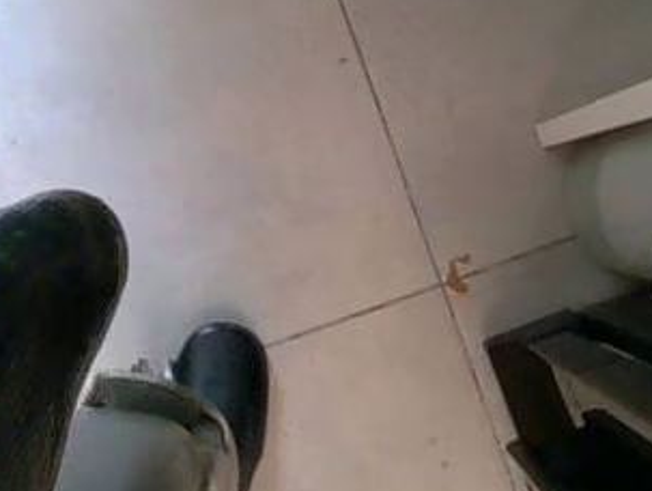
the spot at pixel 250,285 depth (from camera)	67.7 centimetres
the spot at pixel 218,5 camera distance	64.8 centimetres
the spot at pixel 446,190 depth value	67.5 centimetres
